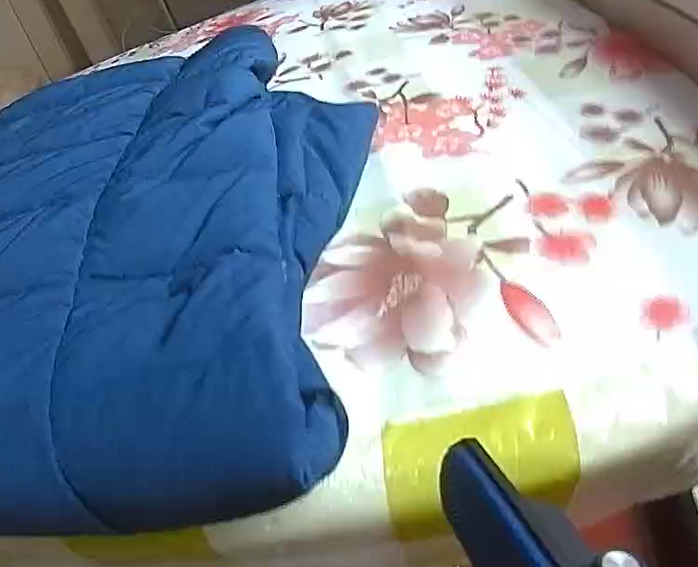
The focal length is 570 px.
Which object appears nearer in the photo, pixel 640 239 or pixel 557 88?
pixel 640 239

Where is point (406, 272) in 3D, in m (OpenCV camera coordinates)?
(0.021, -0.004, 0.203)

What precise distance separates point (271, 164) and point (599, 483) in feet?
0.517

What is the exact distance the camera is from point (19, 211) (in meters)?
0.200

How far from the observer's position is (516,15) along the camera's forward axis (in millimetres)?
365

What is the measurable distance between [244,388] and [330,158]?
0.426ft

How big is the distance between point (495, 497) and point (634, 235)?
0.132 meters

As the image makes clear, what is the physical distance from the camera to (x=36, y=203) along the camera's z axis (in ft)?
0.661

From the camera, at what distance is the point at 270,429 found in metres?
0.134

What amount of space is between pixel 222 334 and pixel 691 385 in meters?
0.134

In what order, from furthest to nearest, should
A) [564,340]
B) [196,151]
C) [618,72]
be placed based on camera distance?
[618,72] → [196,151] → [564,340]

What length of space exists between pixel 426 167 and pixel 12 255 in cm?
17.5

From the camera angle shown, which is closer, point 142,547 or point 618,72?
point 142,547

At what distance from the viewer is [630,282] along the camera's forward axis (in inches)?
6.84

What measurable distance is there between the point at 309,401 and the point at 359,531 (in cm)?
3.9

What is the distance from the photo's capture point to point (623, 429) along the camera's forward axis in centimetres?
14.1

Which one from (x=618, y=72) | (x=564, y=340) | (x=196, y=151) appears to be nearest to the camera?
(x=564, y=340)

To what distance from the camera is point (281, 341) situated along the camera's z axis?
0.484 ft

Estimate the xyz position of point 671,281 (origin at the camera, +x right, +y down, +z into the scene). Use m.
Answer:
(0.109, -0.001, 0.169)

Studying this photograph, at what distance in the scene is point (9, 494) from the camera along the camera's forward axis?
130 mm

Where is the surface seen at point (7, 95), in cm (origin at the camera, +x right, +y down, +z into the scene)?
(-75.1, -44.0, 108.2)

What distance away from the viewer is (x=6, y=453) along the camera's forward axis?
13.2 cm

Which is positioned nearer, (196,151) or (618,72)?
(196,151)
